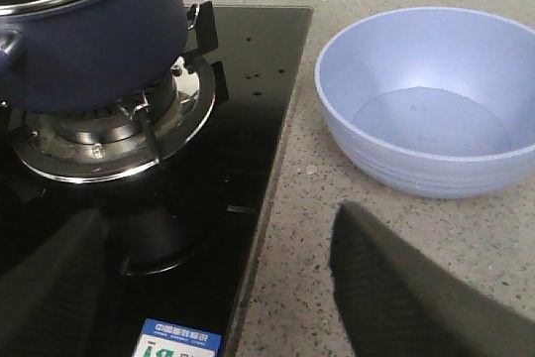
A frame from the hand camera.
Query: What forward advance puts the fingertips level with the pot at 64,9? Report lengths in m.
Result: About 0.185 metres, forward only.
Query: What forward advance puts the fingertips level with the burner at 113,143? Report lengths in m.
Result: About 0.248 metres, forward only.
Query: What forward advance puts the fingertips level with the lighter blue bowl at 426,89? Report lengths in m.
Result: About 0.258 metres, forward only.
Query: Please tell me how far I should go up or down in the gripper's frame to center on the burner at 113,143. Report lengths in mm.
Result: The up/down move of the end effector in its own frame that lines it up with the burner at 113,143 is 88 millimetres down.
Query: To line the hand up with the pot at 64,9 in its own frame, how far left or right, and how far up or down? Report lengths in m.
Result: The alignment correction needed for the pot at 64,9 in gripper coordinates is 0.088 metres left and 0.026 metres up.
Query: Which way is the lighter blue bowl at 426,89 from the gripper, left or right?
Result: Hmm, right.
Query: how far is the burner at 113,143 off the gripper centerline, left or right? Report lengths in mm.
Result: Something like 82 millimetres left.
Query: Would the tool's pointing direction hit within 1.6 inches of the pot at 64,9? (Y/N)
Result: N
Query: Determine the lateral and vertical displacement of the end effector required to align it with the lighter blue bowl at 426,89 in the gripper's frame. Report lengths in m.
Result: The gripper should go 0.162 metres right and 0.048 metres down.
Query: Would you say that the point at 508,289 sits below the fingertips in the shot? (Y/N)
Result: Y.
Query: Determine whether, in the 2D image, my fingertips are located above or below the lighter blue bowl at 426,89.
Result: The fingertips appear below the lighter blue bowl at 426,89 in the 2D image.
